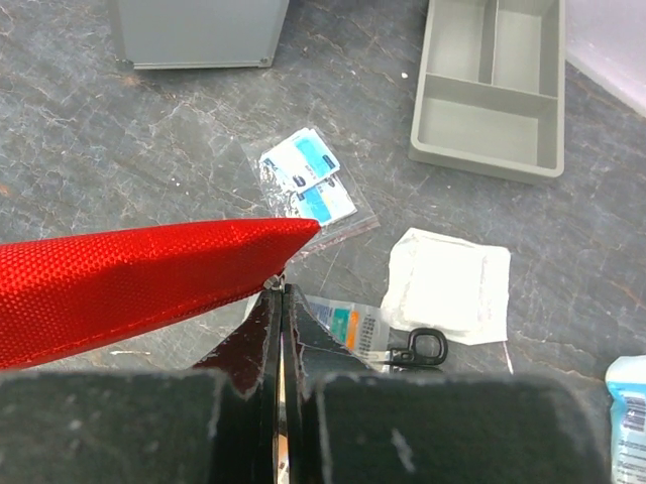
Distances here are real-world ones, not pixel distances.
As the crow flies, point 282,174 to point 574,87 is 339 millimetres.
Point 574,87 sits 495 millimetres from the camera.
From the camera's viewpoint, the closer of point 517,221 and point 625,84 is point 517,221.
